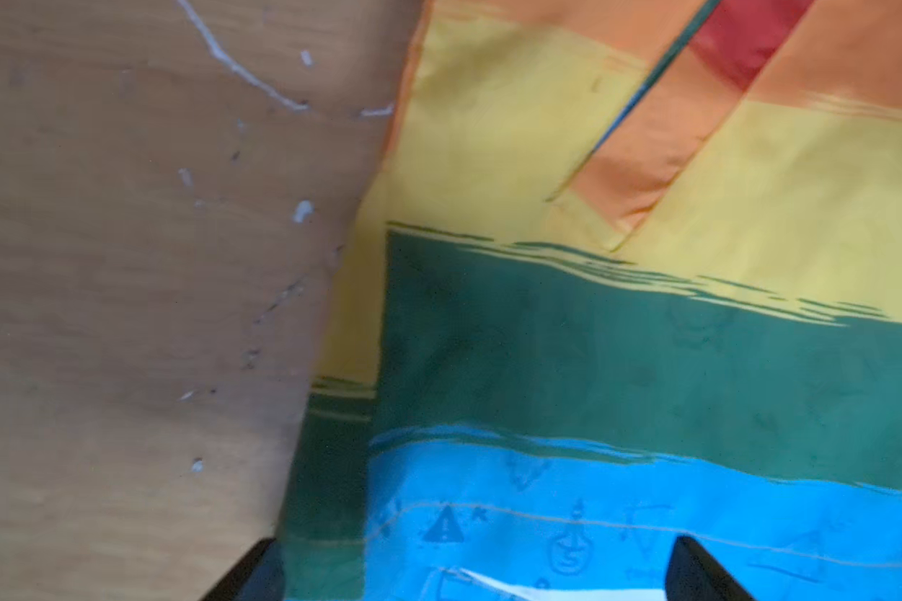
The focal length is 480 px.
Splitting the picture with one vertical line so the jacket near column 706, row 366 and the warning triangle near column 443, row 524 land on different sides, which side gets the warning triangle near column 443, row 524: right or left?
left
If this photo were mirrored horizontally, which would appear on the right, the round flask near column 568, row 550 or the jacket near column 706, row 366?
the round flask
